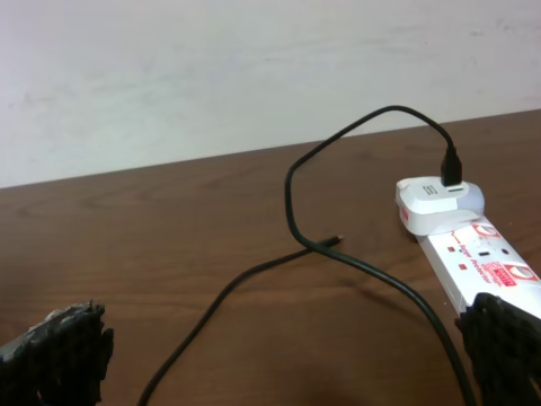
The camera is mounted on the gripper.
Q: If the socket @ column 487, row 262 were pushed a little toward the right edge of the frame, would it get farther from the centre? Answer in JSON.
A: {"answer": "yes"}
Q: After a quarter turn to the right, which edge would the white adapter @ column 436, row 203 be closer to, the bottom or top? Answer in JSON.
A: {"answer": "bottom"}
